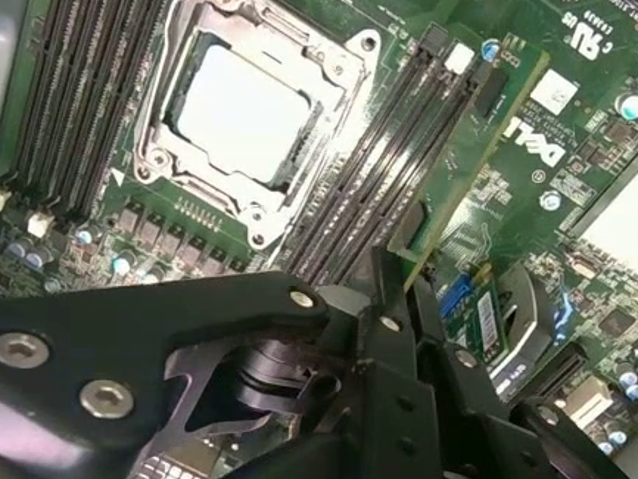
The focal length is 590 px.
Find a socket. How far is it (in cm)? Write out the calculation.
Location: (242, 109)
Endpoints: (211, 205), (285, 9)
Span in pixels = √((285 - 211)² + (205 - 9)²) = 210 px
Real span ≈ 8.2 cm
Depth = focal length · real span / span in pixels = 590 · 8.2 / 210 = 23.0 cm
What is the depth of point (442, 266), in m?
0.256
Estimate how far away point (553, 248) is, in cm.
24.4
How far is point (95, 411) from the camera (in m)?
0.068
